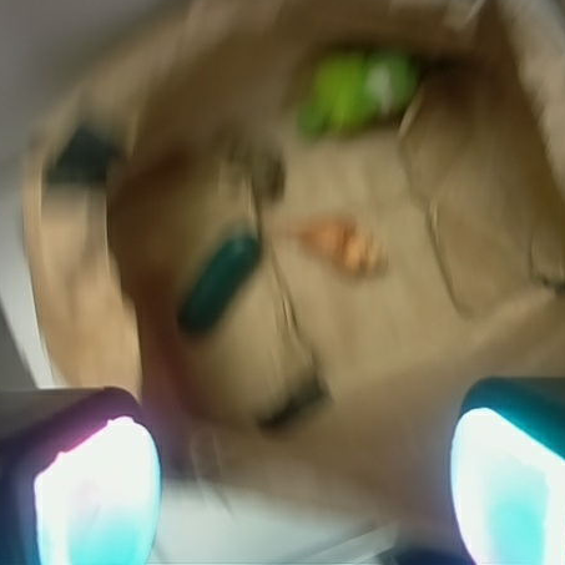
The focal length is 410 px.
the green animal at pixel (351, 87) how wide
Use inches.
Maybe 1.7 in.

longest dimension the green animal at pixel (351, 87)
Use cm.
6.3 cm, roughly.

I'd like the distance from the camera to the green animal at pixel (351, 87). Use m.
0.225 m.

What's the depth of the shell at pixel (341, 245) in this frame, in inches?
It's about 9.2 in away.

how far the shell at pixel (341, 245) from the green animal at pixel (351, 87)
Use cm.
Best guess: 8.7 cm.

